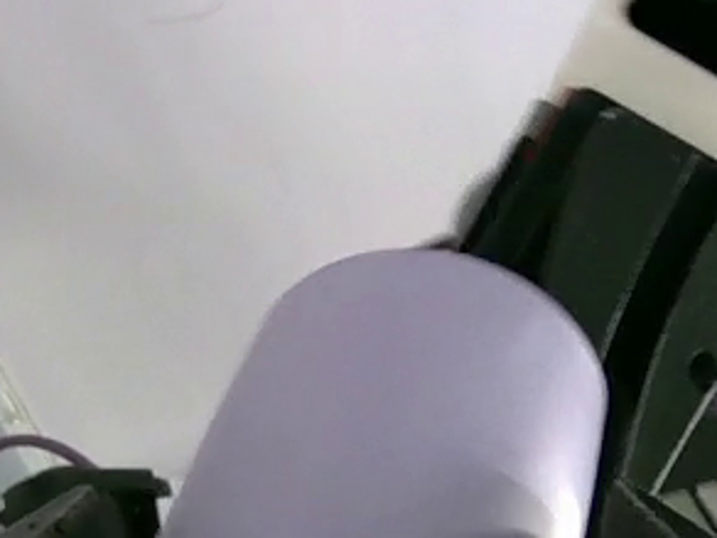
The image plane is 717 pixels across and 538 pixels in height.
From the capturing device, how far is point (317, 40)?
66.8 cm

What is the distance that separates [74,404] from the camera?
0.789m

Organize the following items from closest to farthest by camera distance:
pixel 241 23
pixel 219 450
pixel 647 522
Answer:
pixel 647 522, pixel 219 450, pixel 241 23

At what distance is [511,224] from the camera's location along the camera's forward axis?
0.213 meters

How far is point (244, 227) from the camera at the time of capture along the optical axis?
731mm

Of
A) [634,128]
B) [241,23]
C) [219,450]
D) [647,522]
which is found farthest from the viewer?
[241,23]

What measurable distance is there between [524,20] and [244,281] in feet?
0.918

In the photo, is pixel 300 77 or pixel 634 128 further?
pixel 300 77

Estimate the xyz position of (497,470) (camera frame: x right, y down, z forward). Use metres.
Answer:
(0.020, 0.029, 0.138)

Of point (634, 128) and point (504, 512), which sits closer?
point (504, 512)

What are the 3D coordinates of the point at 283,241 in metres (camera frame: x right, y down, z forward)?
(-0.057, -0.019, 0.743)

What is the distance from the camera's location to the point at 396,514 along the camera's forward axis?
0.130m

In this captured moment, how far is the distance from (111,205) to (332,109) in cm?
17.3

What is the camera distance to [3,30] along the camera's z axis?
63.2 cm

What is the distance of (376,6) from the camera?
66.2cm

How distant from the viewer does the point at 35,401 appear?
0.780 m

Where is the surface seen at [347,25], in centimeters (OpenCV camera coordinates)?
(-0.8, -16.0, 66.6)

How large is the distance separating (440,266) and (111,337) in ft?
2.093

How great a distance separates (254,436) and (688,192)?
0.115 m

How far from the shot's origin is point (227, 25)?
2.147 ft

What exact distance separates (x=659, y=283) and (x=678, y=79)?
0.155 ft

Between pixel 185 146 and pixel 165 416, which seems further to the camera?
pixel 165 416

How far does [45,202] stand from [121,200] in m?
0.053
